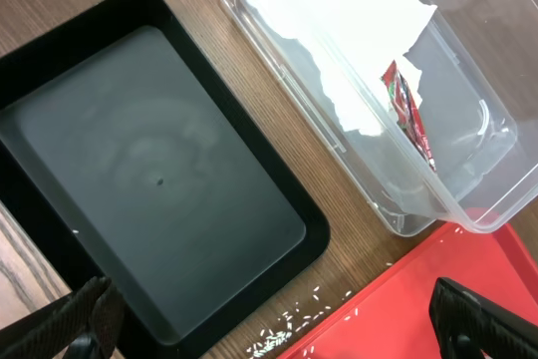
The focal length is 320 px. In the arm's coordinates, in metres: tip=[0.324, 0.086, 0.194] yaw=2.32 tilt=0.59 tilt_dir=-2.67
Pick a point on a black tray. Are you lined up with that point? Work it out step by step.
Black tray: pixel (146, 171)
Spot straight below the gripper: (235, 240)
Error right in the picture ≈ -0.079 m
Error up in the picture ≈ 0.062 m
Picture right, in the arm's axes = (cos(yaw), sin(yaw)) = (cos(2.32), sin(2.32)) = (-0.681, 0.732)
Picture up, in the arm's axes = (-sin(yaw), cos(yaw)) = (-0.732, -0.681)
Move = error right * picture right + error up * picture up = -0.079 * (-0.681, 0.732) + 0.062 * (-0.732, -0.681) = (0.008, -0.100) m
Target = tip + move = (0.324, 0.086) + (0.008, -0.100) = (0.332, -0.014) m
Distance to move = sqrt(0.008^2 + (-0.100)^2) = 0.100 m
Lined up (within 0.02 m)? 0.100 >= 0.02, so no
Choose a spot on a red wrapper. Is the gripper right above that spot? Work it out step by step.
Red wrapper: pixel (407, 110)
Spot straight below the gripper: (235, 240)
Error right in the picture ≈ 0.140 m
Error up in the picture ≈ 0.114 m
Picture right, in the arm's axes = (cos(yaw), sin(yaw)) = (cos(2.32), sin(2.32)) = (-0.681, 0.732)
Picture up, in the arm's axes = (-sin(yaw), cos(yaw)) = (-0.732, -0.681)
Move = error right * picture right + error up * picture up = 0.140 * (-0.681, 0.732) + 0.114 * (-0.732, -0.681) = (-0.179, 0.025) m
Target = tip + move = (0.324, 0.086) + (-0.179, 0.025) = (0.145, 0.111) m
Distance to move = sqrt((-0.179)^2 + 0.025^2) = 0.181 m
Lined up (within 0.02 m)? 0.181 >= 0.02, so no
